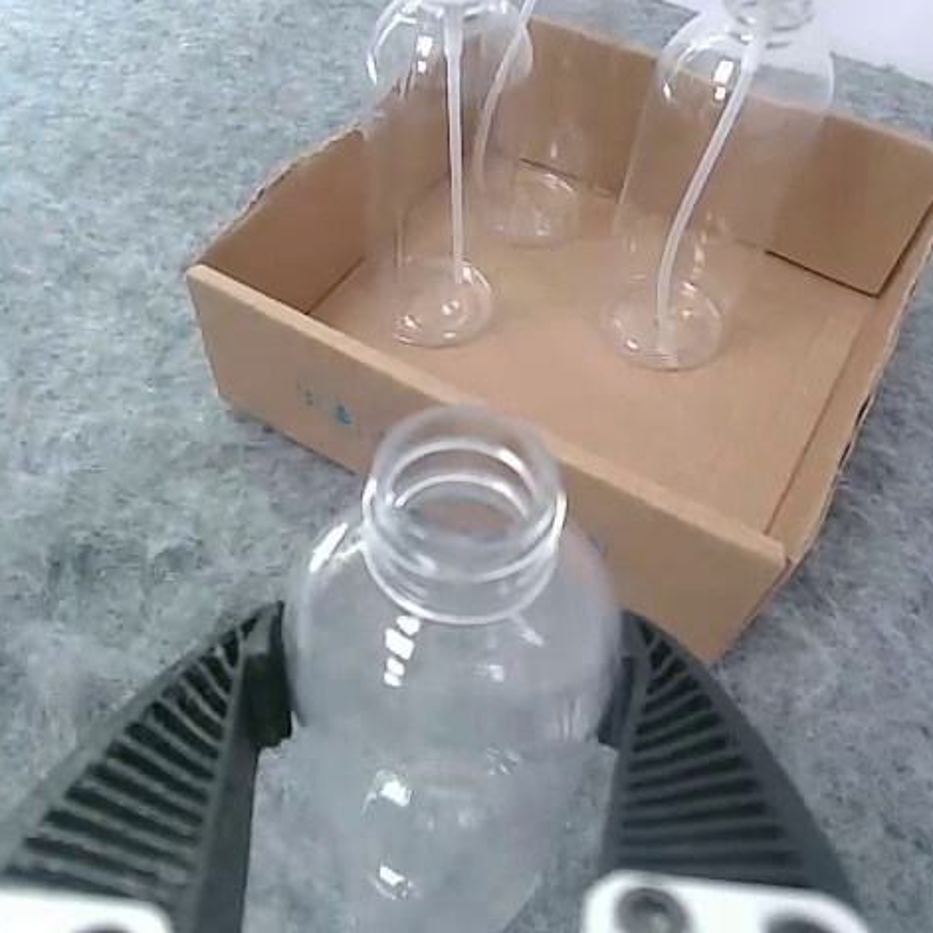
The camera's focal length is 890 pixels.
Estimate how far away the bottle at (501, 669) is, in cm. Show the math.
True span ≈ 4.4 cm
Edge pixels: (288, 669), (617, 669)
Span in pixels = 617 − 288 = 329 px
Distance from the camera = focal length × true span / span in pixels = 890 × 4.4 / 329 = 11.9 cm
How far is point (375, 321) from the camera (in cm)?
29.1
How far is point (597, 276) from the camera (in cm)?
30.7
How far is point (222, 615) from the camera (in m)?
0.23
